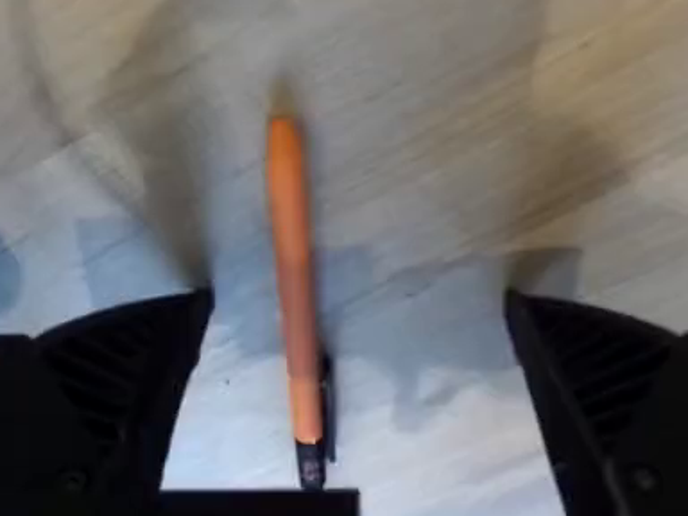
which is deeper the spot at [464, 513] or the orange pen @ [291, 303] That's the spot at [464, 513].
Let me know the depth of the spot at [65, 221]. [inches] The depth is 8 inches.
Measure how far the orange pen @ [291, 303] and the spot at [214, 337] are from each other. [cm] I get 3 centimetres.
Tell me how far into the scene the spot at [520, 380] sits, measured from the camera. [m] Depth: 0.23 metres.
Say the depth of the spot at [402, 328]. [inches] 8 inches from the camera.
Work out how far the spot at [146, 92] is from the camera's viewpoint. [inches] 7 inches, roughly.
